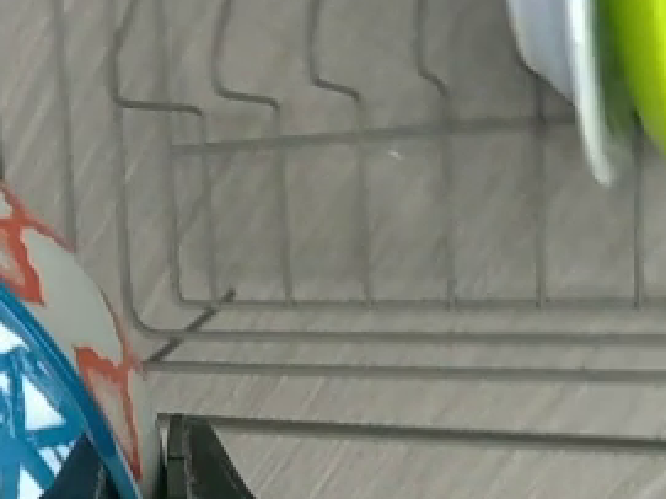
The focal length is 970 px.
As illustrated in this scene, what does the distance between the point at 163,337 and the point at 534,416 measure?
0.151 metres

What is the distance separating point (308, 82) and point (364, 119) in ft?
0.086

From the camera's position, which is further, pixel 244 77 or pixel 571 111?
pixel 244 77

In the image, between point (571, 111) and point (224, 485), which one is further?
point (571, 111)

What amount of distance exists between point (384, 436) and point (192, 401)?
8.3 centimetres

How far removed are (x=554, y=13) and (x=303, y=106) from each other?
5.89 inches

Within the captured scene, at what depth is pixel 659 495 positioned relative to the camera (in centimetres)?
36.4

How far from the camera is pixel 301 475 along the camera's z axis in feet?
1.301

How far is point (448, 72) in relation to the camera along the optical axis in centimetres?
36.4

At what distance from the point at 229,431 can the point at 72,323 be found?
291 mm

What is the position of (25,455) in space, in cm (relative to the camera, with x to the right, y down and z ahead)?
(-5.3, 3.5, 15.9)

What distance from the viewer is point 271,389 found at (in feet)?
1.299

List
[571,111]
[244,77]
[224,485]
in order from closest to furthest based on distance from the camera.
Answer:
[224,485] → [571,111] → [244,77]

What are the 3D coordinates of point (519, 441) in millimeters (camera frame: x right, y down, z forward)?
(68, 71, 370)

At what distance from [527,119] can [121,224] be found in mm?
165

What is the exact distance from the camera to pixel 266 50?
38.0 centimetres

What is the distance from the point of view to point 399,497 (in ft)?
1.271

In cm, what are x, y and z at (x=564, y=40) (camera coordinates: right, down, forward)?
(5.4, -4.9, 24.4)

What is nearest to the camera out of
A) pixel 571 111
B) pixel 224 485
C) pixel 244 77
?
pixel 224 485

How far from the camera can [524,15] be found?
0.258 meters

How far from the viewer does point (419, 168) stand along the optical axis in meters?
0.371

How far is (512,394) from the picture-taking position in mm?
372
